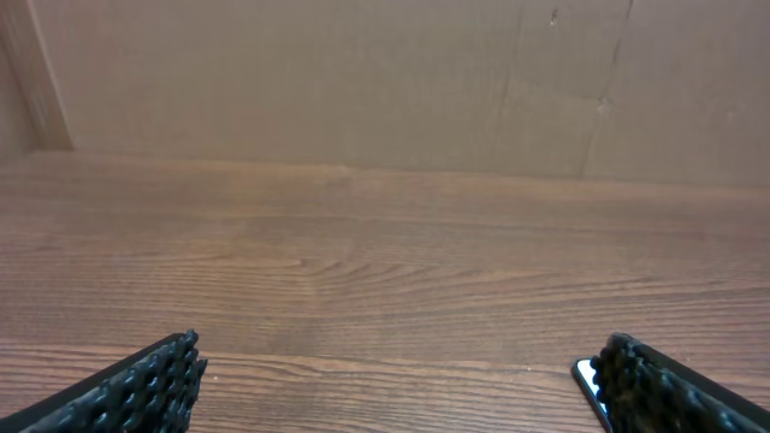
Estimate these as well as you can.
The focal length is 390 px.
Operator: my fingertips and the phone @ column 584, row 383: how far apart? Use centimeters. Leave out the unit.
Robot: 25.6
